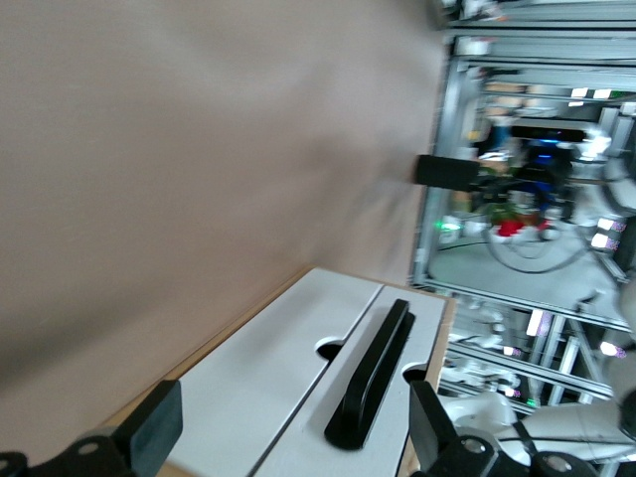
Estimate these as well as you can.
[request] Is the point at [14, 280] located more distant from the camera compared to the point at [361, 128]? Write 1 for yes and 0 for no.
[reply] 0
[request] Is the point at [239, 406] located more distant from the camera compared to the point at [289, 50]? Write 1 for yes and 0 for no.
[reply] 0
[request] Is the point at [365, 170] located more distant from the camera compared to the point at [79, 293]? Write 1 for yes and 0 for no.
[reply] 1
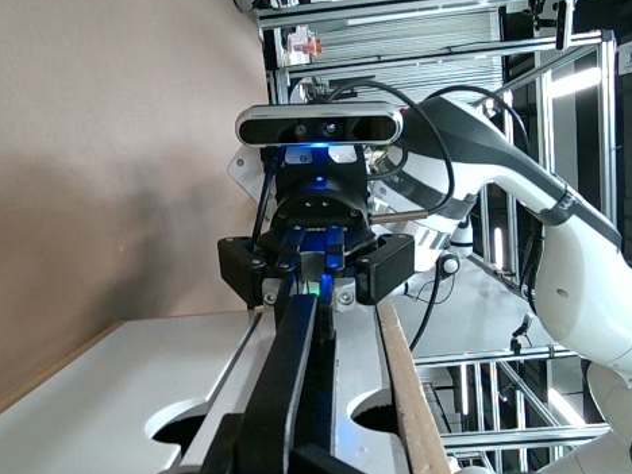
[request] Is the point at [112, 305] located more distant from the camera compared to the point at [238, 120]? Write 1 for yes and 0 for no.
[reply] 1
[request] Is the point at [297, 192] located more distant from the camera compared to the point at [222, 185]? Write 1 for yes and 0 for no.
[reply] 0
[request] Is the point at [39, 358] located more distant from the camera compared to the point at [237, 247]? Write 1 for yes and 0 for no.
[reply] 0
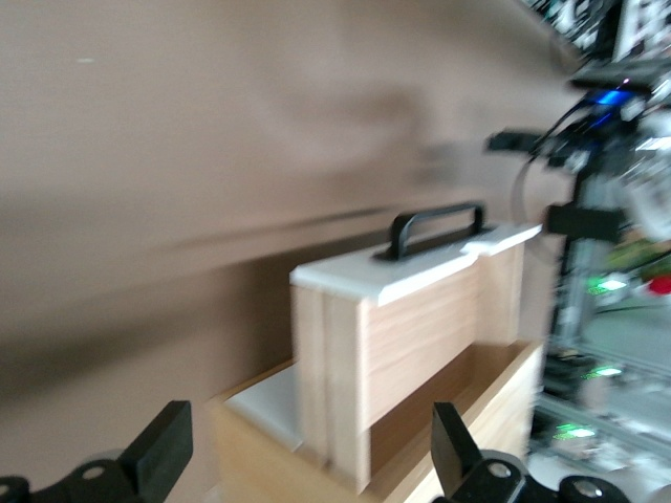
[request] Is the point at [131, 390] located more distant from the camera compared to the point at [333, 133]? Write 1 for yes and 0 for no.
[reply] 0
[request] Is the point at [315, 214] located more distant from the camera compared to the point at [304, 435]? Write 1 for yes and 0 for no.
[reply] 1
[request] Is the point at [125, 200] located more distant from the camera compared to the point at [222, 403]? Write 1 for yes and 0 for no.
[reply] 0
